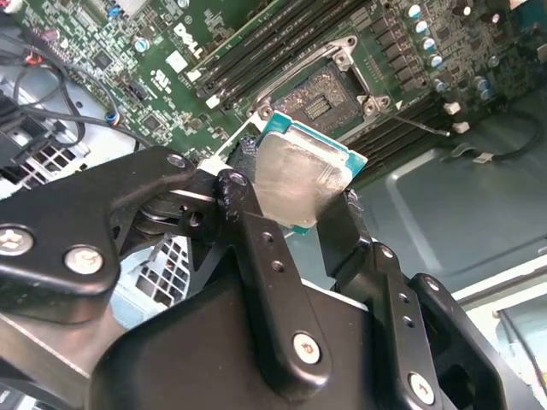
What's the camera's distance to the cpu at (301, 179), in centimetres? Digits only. 14.5
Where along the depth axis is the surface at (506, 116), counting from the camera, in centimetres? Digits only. 26.9
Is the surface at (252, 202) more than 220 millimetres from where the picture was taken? no
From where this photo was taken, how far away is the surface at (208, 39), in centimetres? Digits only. 25.2
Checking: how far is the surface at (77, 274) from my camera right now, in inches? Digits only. 2.3
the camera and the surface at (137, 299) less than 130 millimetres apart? no
